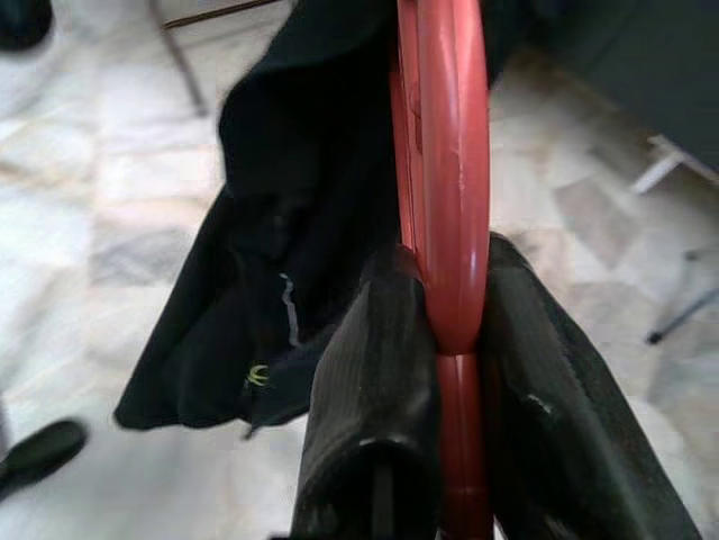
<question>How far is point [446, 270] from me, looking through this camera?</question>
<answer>About 6.3 centimetres from the camera.</answer>
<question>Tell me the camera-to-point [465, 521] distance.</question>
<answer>Looks like 6.4 centimetres.</answer>
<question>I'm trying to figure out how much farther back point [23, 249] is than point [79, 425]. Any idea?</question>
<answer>Point [23, 249] sits 13.5 centimetres further back.</answer>
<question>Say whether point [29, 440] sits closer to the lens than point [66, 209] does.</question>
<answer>Yep</answer>
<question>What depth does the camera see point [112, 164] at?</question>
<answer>Roughly 104.9 centimetres.</answer>
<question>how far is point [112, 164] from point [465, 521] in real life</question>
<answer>Around 117.4 centimetres, point to point.</answer>
